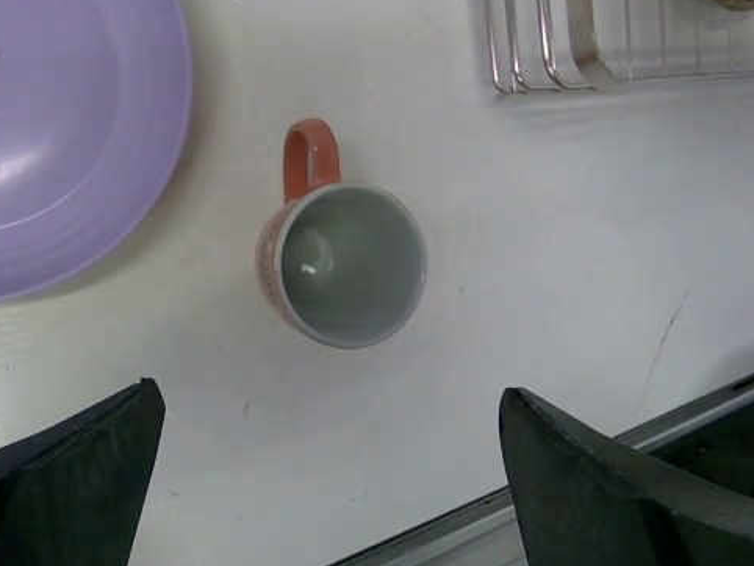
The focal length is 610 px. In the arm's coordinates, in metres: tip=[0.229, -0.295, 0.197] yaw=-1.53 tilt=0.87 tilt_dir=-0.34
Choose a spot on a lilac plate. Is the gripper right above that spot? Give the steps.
Lilac plate: at (22, 71)
Going straight down, the gripper lands at: (198, 325)
Error right in the picture ≈ -0.077 m
Error up in the picture ≈ 0.116 m
Picture right, in the arm's axes = (cos(yaw), sin(yaw)) = (cos(-1.53), sin(-1.53)) = (0.041, -0.999)
Picture up, in the arm's axes = (-sin(yaw), cos(yaw)) = (0.999, 0.041)
Move = error right × picture right + error up × picture up = -0.077 × (0.041, -0.999) + 0.116 × (0.999, 0.041) = (0.113, 0.082) m
Target = tip + move = (0.229, -0.295) + (0.113, 0.082) = (0.342, -0.213) m
Length of the move = √(0.113² + 0.082²) = 0.140 m
Lined up (within 0.02 m)? 0.140 ≥ 0.02, so no
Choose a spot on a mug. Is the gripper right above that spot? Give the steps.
Mug: at (340, 257)
Going straight down, the gripper lands at: (198, 325)
Error right in the picture ≈ 0.074 m
Error up in the picture ≈ 0.037 m
Picture right, in the arm's axes = (cos(yaw), sin(yaw)) = (cos(-1.53), sin(-1.53)) = (0.041, -0.999)
Picture up, in the arm's axes = (-sin(yaw), cos(yaw)) = (0.999, 0.041)
Move = error right × picture right + error up × picture up = 0.074 × (0.041, -0.999) + 0.037 × (0.999, 0.041) = (0.040, -0.072) m
Target = tip + move = (0.229, -0.295) + (0.040, -0.072) = (0.269, -0.367) m
Length of the move = √(0.040² + (-0.072)²) = 0.082 m
Lined up (within 0.02 m)? 0.082 ≥ 0.02, so no
